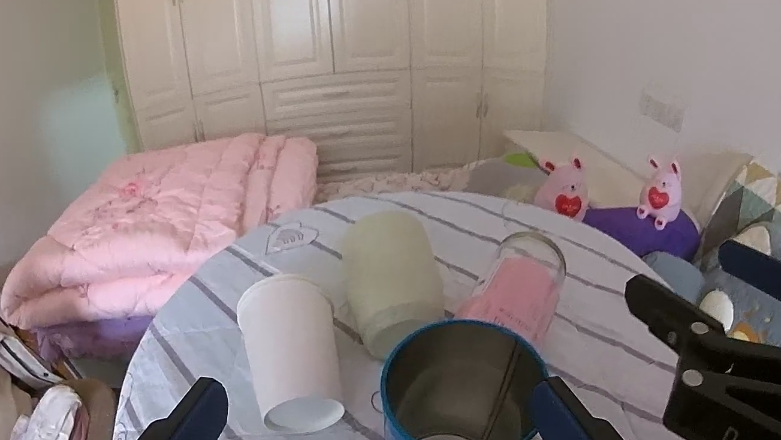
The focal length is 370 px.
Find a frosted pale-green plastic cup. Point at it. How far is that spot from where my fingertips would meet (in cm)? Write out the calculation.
Where the fingertips would meet: at (376, 370), depth ≈ 13.1 cm
Frosted pale-green plastic cup: at (392, 281), depth ≈ 26.0 cm
Ahead = object depth - fingertip depth = 26.0 - 13.1 = 12.9 cm
Right of the fingertips ≈ 1.1 cm
Down from the fingertips ≈ -2.9 cm
Distance = √(ahead² + right² + down²) = √(12.9² + 1.1² + (-2.9)²) = 13.3 cm
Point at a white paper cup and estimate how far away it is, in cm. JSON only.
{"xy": [293, 353], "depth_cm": 21.8}
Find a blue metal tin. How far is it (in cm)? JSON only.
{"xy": [455, 419], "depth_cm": 20.4}
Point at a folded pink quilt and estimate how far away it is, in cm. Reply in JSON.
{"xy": [158, 227], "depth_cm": 79.7}
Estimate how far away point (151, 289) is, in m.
0.77
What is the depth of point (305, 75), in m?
1.68
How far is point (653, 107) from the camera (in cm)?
99.6
